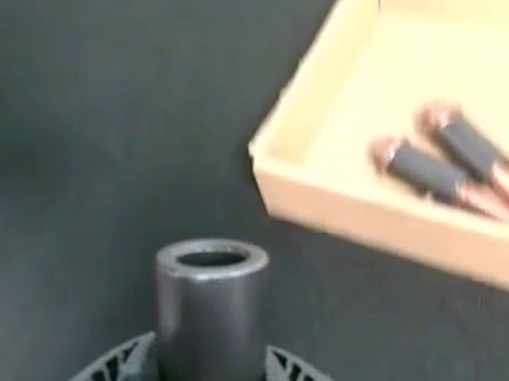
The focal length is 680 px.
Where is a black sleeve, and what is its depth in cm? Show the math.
Location: (209, 325)
Endpoints: (156, 356), (265, 356)
Size in the image = 265 - 156 = 109 px
Physical size: about 1.9 cm
Depth = focal length * physical size / size in the image = 680 * 1.9 / 109 = 11.9 cm
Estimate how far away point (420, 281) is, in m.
0.300
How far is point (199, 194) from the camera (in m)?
0.349
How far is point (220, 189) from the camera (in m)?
0.349
